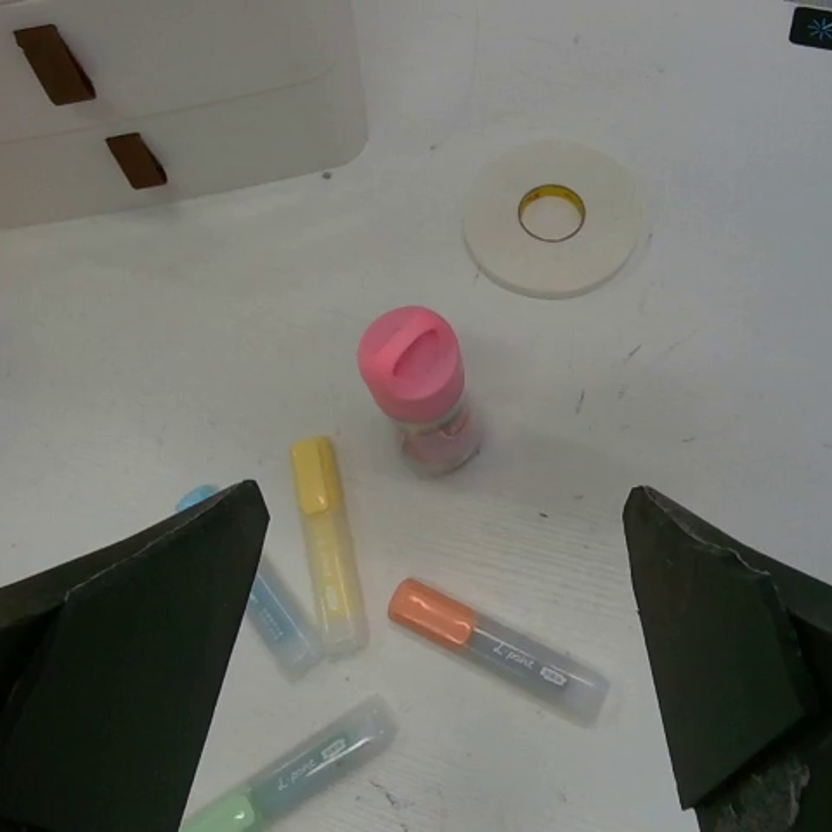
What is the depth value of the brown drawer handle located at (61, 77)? 34.0 cm.
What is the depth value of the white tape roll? 41.1 cm.
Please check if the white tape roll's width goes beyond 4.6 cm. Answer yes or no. Yes.
